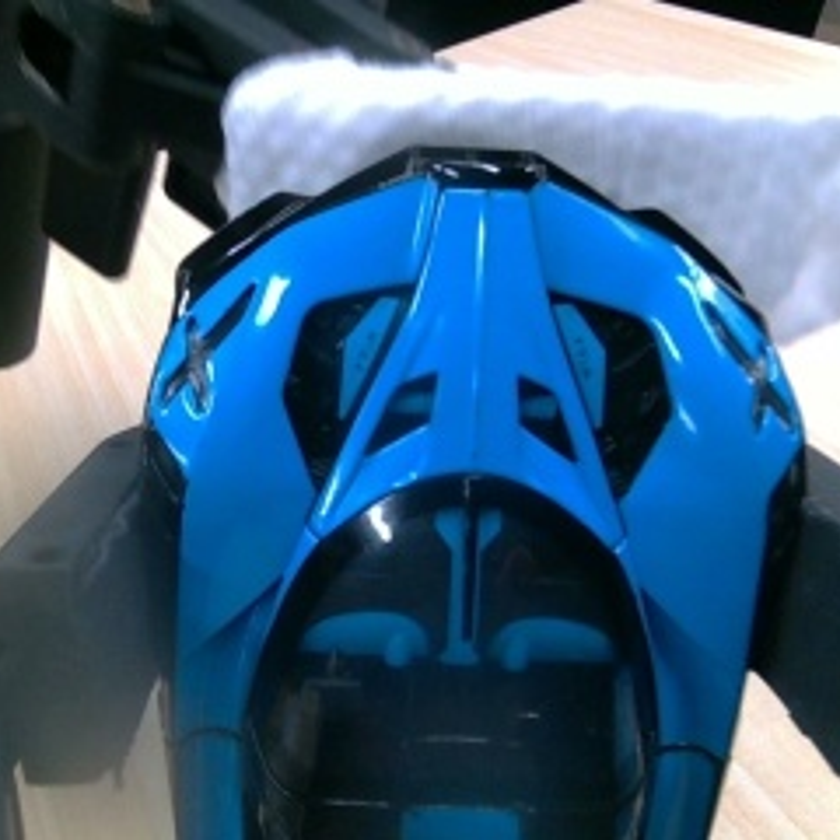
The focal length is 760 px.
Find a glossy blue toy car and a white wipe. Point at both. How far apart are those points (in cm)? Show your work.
Glossy blue toy car: at (474, 425), depth: about 6.6 cm
White wipe: at (747, 159), depth: about 8.6 cm
Offset in the image plane: about 4.5 cm
Depth offset = 8.6 - 6.6 = 2.0 cm
Straight-line distance = sqrt(offset in the image plane^2 + depth offset^2) = sqrt(4.5^2 + 2.0^2) = 4.9 cm
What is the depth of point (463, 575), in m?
0.07
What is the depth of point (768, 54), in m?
0.45
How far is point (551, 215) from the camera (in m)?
0.07
